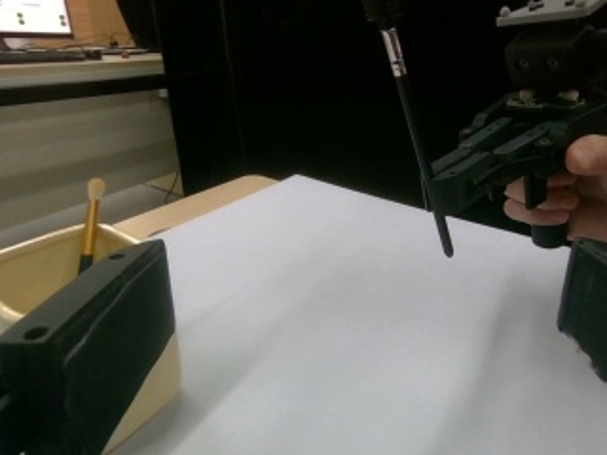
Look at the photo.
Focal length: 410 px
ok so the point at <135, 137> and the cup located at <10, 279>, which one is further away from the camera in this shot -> the point at <135, 137>
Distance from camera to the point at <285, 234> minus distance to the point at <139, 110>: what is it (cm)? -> around -113.2 cm
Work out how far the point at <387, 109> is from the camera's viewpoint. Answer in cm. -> around 112.1 cm
